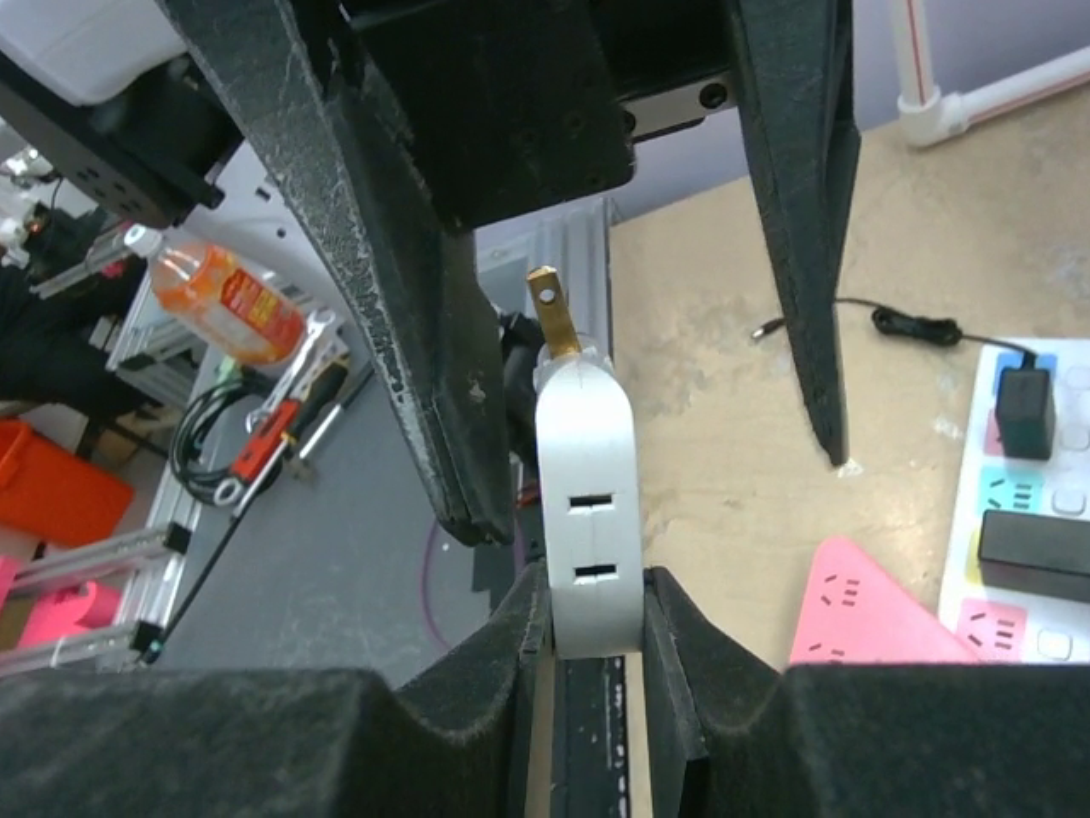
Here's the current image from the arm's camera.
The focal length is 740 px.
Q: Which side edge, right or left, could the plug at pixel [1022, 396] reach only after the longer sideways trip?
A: left
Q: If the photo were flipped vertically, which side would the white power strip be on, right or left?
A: right
